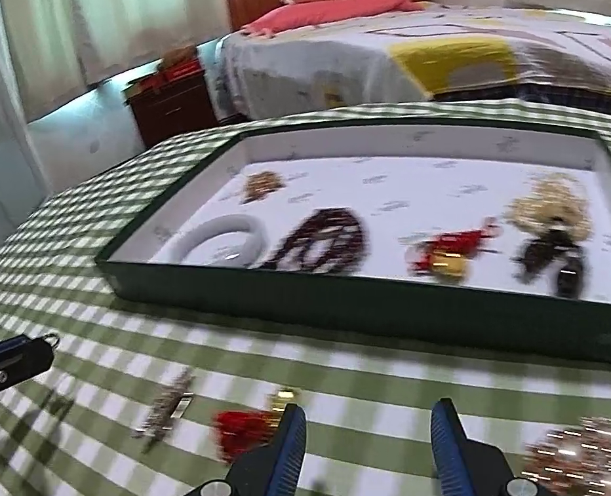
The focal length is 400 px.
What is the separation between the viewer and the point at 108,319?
251 millimetres

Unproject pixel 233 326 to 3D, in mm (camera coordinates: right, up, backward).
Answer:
(-39, -41, -210)

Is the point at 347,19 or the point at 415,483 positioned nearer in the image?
the point at 415,483

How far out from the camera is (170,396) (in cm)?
17.5

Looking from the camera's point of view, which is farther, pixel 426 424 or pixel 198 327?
pixel 198 327

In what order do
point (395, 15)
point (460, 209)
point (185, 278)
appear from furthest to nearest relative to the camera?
1. point (395, 15)
2. point (460, 209)
3. point (185, 278)

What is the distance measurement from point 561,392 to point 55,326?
32.8 centimetres

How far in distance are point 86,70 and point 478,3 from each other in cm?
232.6

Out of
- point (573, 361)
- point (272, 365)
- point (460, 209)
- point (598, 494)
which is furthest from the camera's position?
point (460, 209)

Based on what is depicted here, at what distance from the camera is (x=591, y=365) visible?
134mm

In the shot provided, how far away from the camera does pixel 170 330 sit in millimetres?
223

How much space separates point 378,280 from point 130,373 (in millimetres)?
146

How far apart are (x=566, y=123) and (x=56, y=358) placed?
0.573 metres

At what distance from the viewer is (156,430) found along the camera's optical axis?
165 mm

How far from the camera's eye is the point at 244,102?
1.760m

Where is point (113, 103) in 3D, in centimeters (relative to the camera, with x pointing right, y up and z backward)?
(-121.6, 94.3, -221.1)

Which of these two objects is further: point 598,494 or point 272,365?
point 272,365

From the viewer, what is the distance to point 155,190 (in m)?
0.430

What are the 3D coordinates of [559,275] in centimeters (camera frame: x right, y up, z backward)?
(12.1, -0.9, -16.5)

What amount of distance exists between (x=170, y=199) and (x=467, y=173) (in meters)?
0.234

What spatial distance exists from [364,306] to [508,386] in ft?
0.229

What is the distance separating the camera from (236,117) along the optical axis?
2.393 m

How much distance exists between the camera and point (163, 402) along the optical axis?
171 mm
